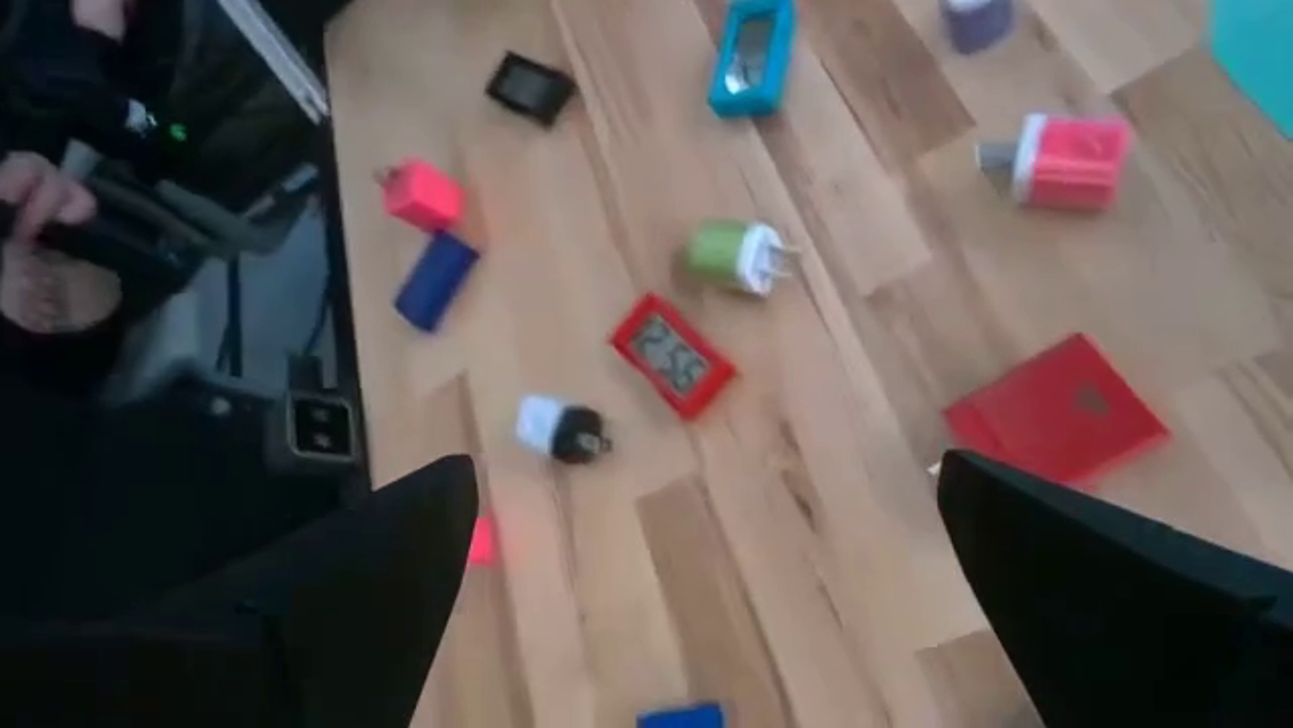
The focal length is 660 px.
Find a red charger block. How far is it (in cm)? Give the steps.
Location: (419, 191)
Endpoints: (384, 176), (459, 214)
Apparent span = √((459 − 384)² + (214 − 176)²) = 84 px
Physical span ≈ 5.3 cm
Distance from the camera = focal length × physical span ÷ apparent span = 660 × 5.3 ÷ 84 = 41.6 cm
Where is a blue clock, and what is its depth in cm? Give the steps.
Location: (752, 69)
Endpoints: (721, 50), (789, 66)
Apparent span = √((789 − 721)² + (66 − 50)²) = 70 px
Physical span ≈ 3.9 cm
Distance from the camera = focal length × physical span ÷ apparent span = 660 × 3.9 ÷ 70 = 36.8 cm
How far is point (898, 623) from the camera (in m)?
0.261
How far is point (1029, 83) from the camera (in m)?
0.288
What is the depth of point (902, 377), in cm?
28.4
